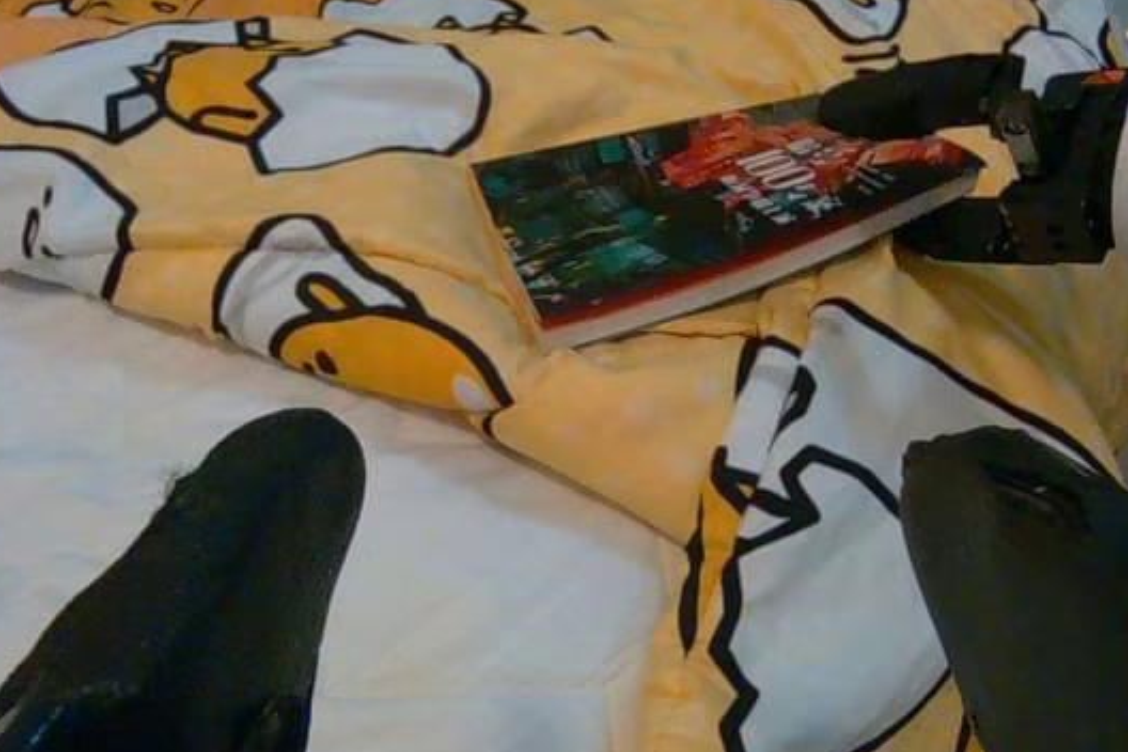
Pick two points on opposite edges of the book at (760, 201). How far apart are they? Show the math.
Actual size ≈ 20.4 cm
Opposite edges: (510, 257), (973, 155)
Size in pixels = √((973 - 510)² + (257 - 155)²) = 474 px
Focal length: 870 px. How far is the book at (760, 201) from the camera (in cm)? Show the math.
Depth = focal length × actual size / size in pixels = 870 × 20.4 / 474 = 37.4 cm
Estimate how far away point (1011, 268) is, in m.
0.405
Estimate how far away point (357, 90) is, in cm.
44.8
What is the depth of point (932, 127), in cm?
33.8
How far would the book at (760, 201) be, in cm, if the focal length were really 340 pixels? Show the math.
Depth = focal length × actual size / size in pixels = 340 × 20.4 / 474 = 14.6 cm
